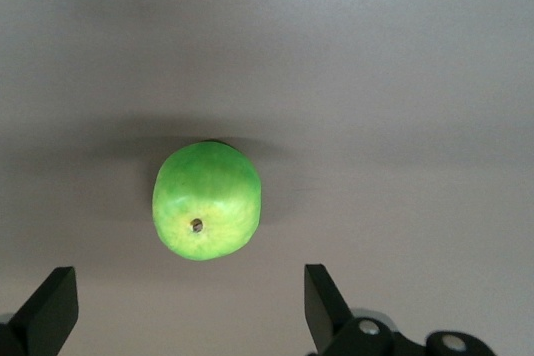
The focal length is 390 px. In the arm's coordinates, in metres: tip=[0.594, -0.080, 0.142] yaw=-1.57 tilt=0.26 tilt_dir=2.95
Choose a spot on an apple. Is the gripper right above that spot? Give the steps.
Apple: at (206, 200)
Spot straight below the gripper: (205, 168)
Error right in the image ≈ 0.001 m
Error up in the image ≈ -0.015 m
Image right, in the arm's axes = (cos(yaw), sin(yaw)) = (cos(-1.57), sin(-1.57)) = (0.001, -1.000)
Image up, in the arm's axes = (-sin(yaw), cos(yaw)) = (1.000, 0.001)
Move = error right × image right + error up × image up = 0.001 × (0.001, -1.000) + (-0.015) × (1.000, 0.001) = (-0.015, -0.001) m
Goal = tip + move = (0.594, -0.080) + (-0.015, -0.001) = (0.579, -0.081) m
Distance to move = √((-0.015)² + (-0.001)²) = 0.015 m
Lined up (within 0.02 m)? 0.015 < 0.02, so yes
